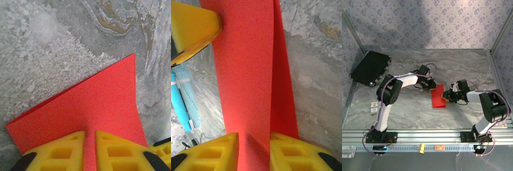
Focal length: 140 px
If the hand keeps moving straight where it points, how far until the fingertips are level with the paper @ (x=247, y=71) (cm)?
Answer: 2.9
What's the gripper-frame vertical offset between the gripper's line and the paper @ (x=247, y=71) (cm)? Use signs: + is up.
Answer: +3.7
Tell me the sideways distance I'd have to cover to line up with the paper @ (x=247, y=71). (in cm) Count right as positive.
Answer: -0.4
